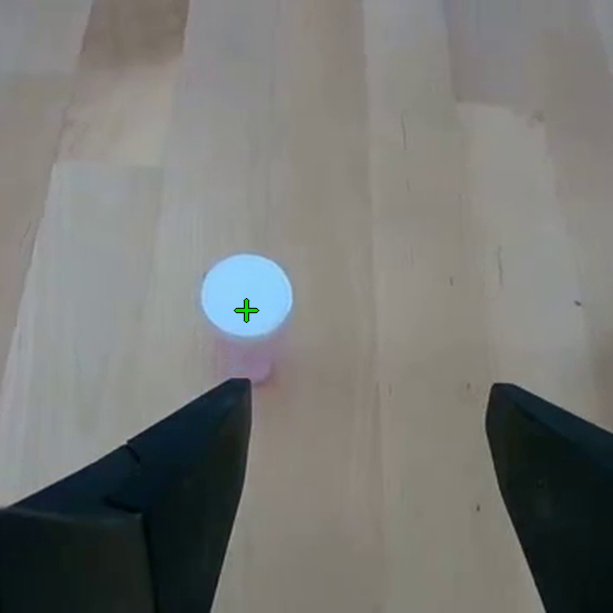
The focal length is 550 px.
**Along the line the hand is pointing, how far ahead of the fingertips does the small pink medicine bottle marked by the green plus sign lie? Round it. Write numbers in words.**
five centimetres

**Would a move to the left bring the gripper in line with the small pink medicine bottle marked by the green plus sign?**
yes

